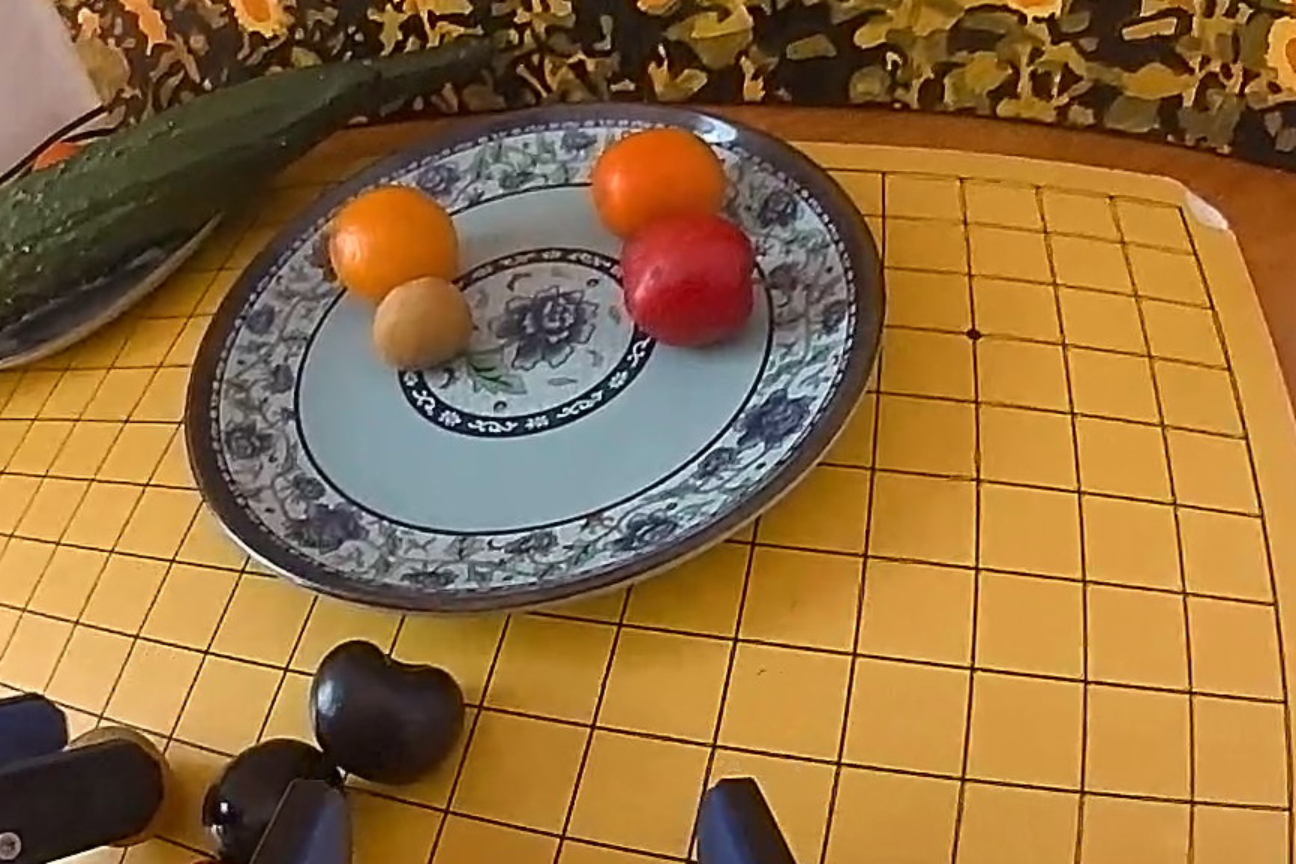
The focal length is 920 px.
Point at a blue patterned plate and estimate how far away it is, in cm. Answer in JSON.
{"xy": [555, 461], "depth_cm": 20.5}
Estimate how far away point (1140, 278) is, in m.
0.200
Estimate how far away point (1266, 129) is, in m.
0.207
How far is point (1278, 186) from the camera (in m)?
0.211
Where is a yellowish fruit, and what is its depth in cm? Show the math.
Pixel: (422, 326)
Opposite edges: (372, 323), (471, 323)
Apparent size = 471 - 372 = 99 px
Physical size: about 2.4 cm
Depth = focal length * physical size / apparent size = 920 * 2.4 / 99 = 22.3 cm
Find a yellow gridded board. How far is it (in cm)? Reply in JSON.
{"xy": [1022, 671], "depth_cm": 15.8}
